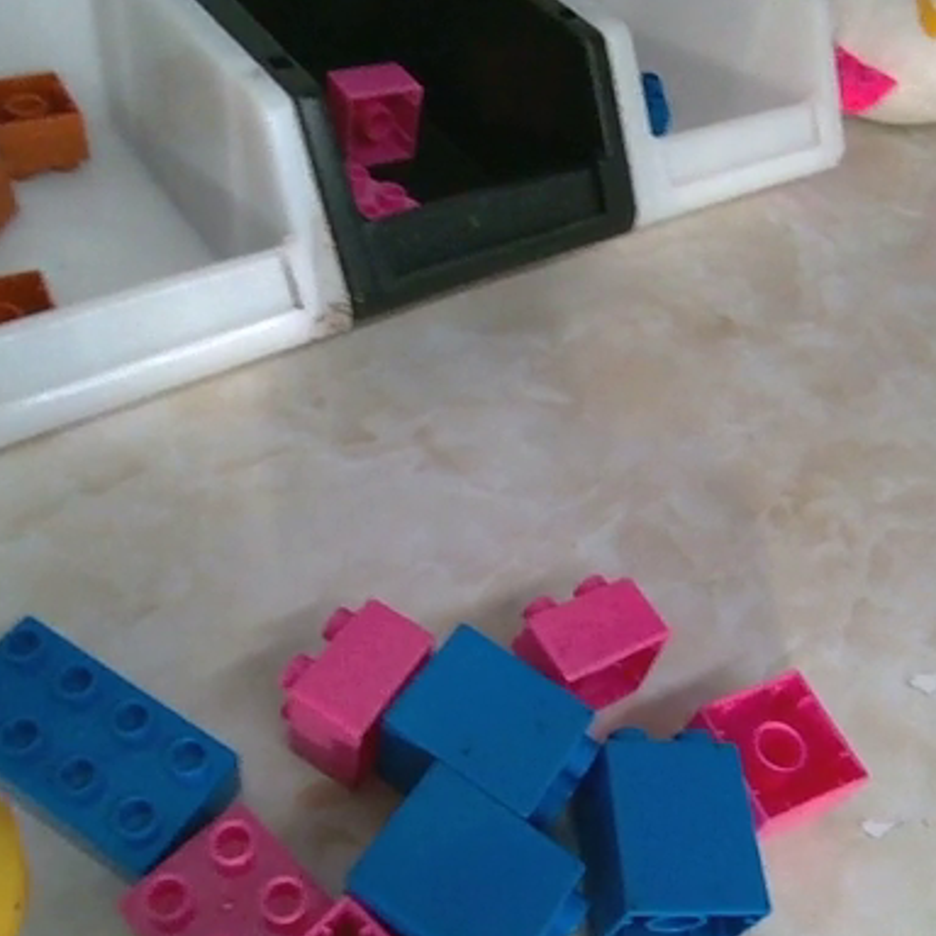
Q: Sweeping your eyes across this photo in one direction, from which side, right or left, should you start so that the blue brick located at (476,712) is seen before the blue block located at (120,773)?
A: right
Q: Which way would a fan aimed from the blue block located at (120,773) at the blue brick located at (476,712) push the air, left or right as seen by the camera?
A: right
